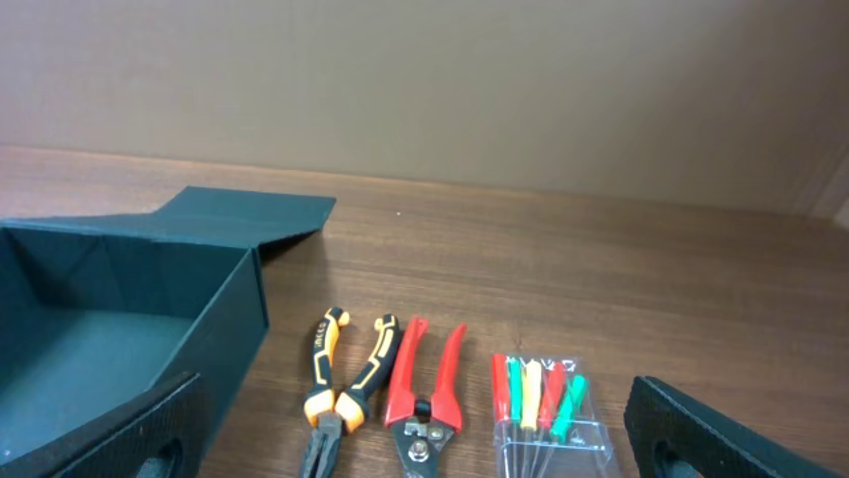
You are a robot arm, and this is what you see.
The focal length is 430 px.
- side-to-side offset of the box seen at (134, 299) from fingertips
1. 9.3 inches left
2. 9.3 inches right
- 1.
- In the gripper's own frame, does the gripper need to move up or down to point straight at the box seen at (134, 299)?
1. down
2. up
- 1.
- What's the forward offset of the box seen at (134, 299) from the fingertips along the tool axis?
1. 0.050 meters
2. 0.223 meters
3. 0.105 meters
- 2.
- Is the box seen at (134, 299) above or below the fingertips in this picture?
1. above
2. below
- 1.
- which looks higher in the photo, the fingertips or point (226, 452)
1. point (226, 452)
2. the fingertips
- 2.
